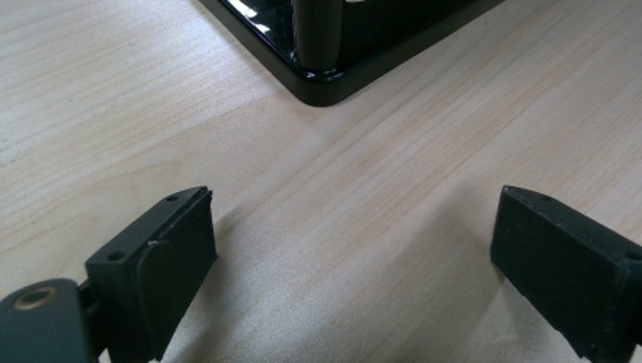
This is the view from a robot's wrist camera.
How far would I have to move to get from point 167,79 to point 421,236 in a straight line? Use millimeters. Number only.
116

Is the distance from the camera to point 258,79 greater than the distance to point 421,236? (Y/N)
Y

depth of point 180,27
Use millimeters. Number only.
148

